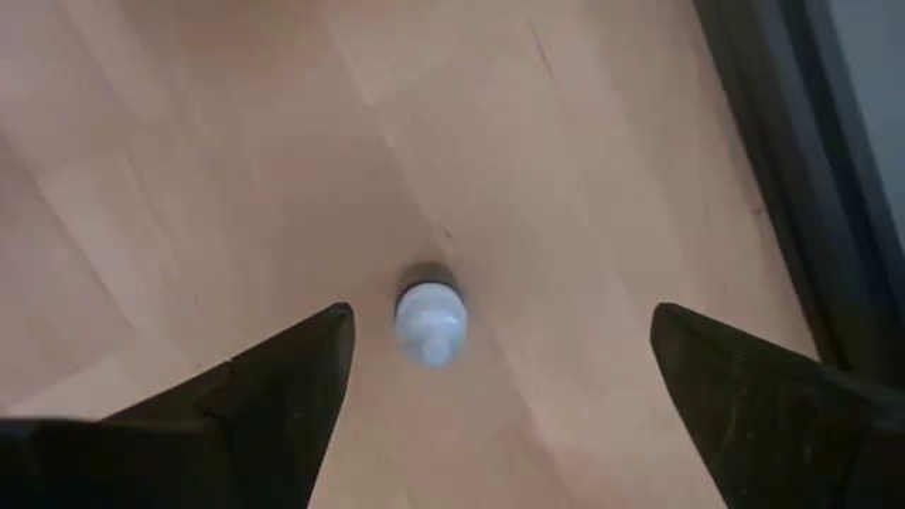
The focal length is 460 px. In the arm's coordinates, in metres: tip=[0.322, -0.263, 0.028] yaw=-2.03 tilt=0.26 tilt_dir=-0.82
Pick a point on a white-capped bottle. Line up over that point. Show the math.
White-capped bottle: pixel (429, 324)
Going straight down, the gripper lands at: (475, 297)
Error right in the image ≈ -0.016 m
Error up in the image ≈ 0.002 m
Image right, in the arm's axes = (cos(yaw), sin(yaw)) = (cos(-2.03), sin(-2.03)) = (-0.443, -0.896)
Image up, in the arm's axes = (-sin(yaw), cos(yaw)) = (0.896, -0.443)
Move = error right * image right + error up * image up = -0.016 * (-0.443, -0.896) + 0.002 * (0.896, -0.443) = (0.009, 0.013) m
New position = tip + move = (0.322, -0.263) + (0.009, 0.013) = (0.331, -0.250) m
Length of the move = sqrt(0.009^2 + 0.013^2) = 0.016 m
Lined up before moving (within 0.02 m)? 0.016 < 0.02, so yes
